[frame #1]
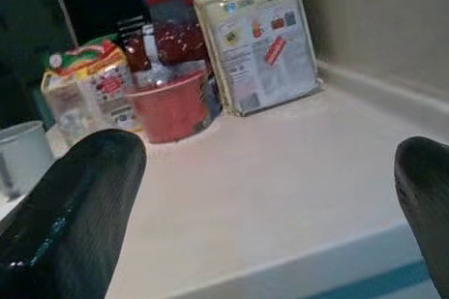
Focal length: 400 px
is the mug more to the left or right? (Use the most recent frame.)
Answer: Left
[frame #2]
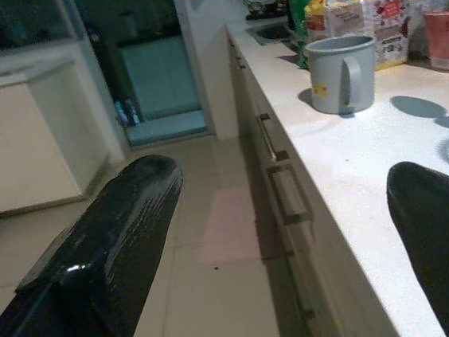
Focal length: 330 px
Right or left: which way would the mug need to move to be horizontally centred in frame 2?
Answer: Left
